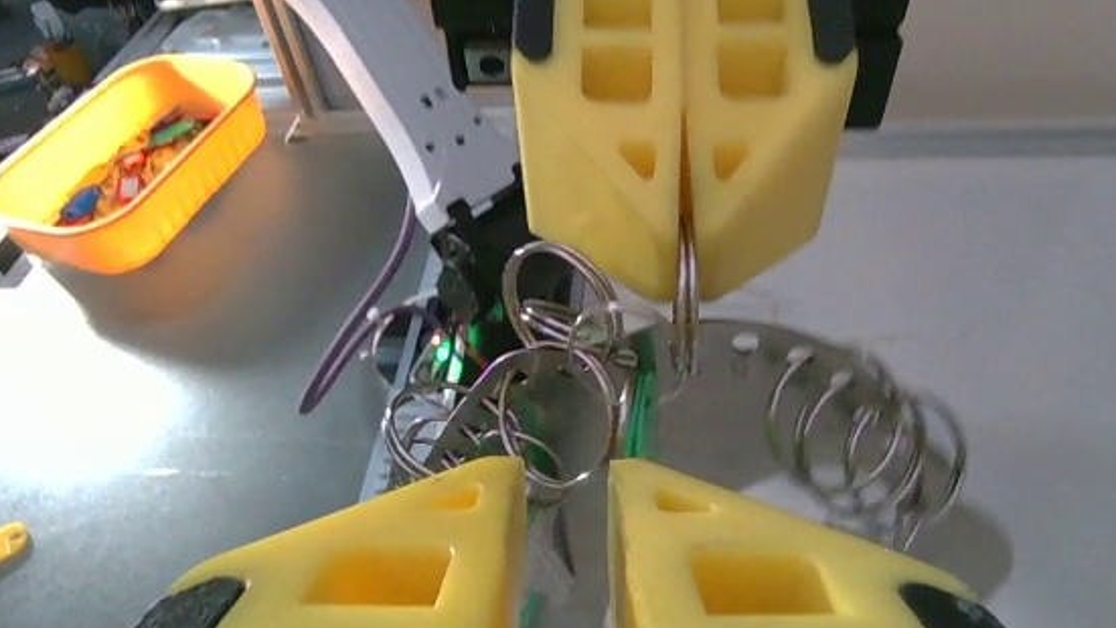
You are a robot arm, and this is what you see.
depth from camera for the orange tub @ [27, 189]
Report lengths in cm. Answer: About 69.2 centimetres
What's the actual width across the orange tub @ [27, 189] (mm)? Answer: About 244 millimetres
